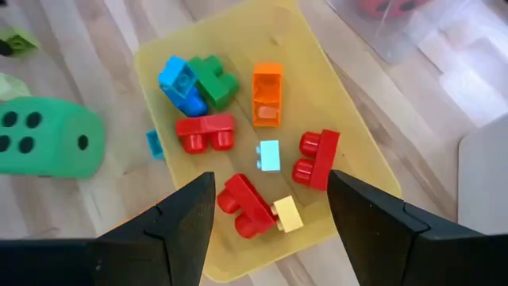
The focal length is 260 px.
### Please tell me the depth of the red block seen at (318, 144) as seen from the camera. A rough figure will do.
Estimated at 28 cm.

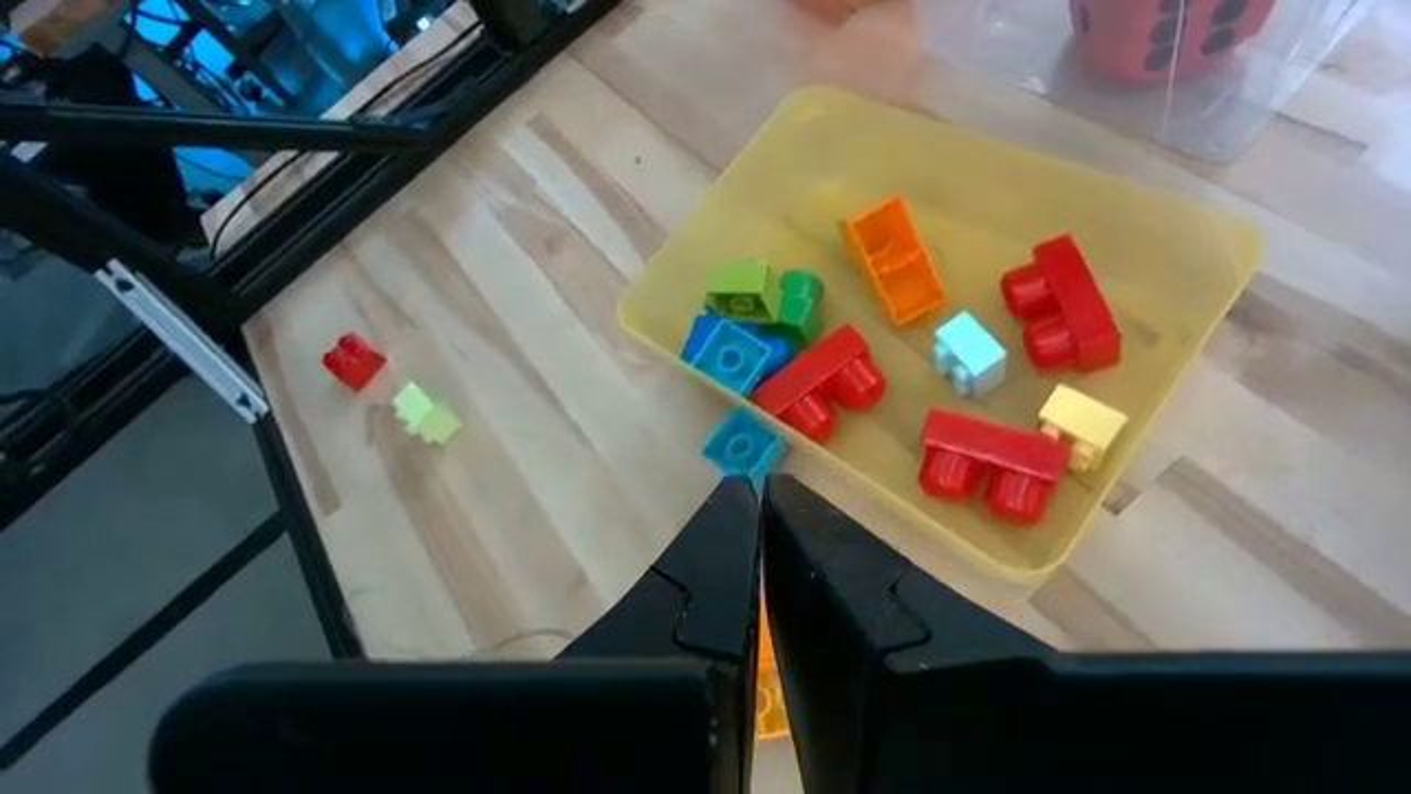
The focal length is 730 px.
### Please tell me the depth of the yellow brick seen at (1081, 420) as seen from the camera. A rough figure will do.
Estimated at 32 cm.

